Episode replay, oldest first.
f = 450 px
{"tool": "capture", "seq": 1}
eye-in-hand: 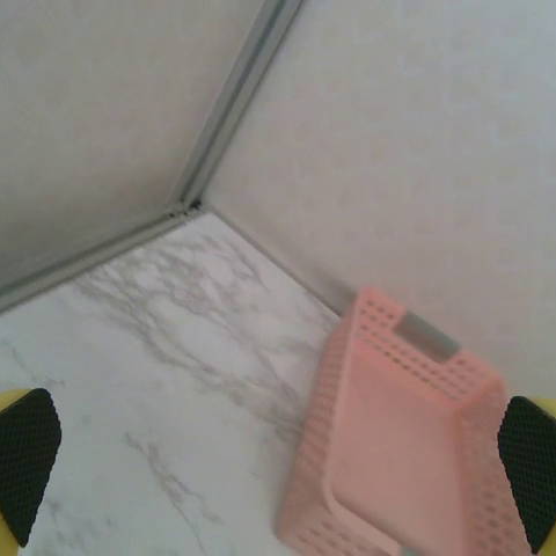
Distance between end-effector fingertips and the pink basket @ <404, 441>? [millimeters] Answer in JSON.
{"estimate_mm": 445}
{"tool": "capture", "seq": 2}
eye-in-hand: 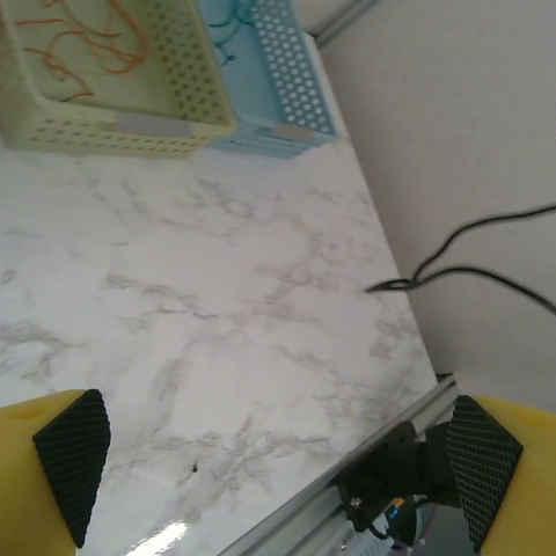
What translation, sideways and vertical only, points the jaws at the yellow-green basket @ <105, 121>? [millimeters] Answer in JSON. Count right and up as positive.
{"right_mm": -143, "up_mm": 5}
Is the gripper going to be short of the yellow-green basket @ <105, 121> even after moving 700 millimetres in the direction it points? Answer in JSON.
{"estimate": false}
